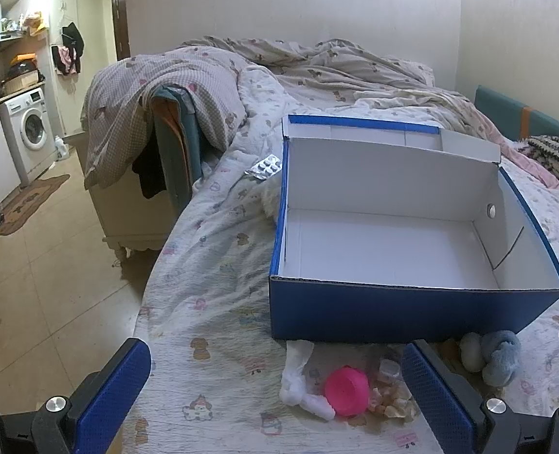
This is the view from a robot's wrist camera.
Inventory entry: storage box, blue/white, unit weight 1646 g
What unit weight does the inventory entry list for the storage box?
1646 g
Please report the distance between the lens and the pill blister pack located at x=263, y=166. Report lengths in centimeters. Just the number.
66.4
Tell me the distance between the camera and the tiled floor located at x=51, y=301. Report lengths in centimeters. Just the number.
95.1
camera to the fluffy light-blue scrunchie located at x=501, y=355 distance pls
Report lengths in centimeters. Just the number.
20.7
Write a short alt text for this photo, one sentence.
Gripper view of an empty blue and white box on a patterned bed sheet with small soft items in front.
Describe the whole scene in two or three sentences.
An open, empty box with blue outer sides and a white interior sits on a bed with a patterned sheet, and a row of small items including a pink round one lies in front of it. Rumpled bedding is piled behind and to the left, and two dark gripper fingers show at the bottom. A tiled floor and a white front-loading washer are visible on the left.
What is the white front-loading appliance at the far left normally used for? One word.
Laundry
